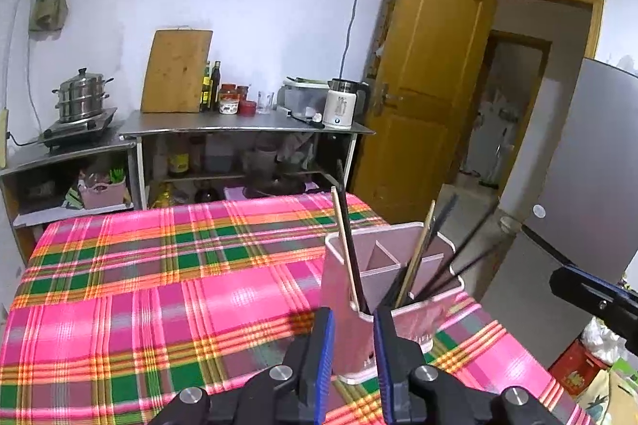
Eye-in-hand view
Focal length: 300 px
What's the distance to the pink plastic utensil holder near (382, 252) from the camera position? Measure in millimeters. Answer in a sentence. The range from the camera to the pink plastic utensil holder near (382, 252) is 342 millimeters.
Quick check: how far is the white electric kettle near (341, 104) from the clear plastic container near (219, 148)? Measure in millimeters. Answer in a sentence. Going straight from the white electric kettle near (341, 104) to the clear plastic container near (219, 148) covers 674 millimeters.
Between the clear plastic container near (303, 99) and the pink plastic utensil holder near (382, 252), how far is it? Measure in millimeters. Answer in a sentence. The distance separating the pink plastic utensil holder near (382, 252) and the clear plastic container near (303, 99) is roughly 1322 millimeters.
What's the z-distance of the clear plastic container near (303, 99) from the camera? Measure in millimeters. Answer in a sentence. From the lens, the clear plastic container near (303, 99) is about 1397 millimeters away.
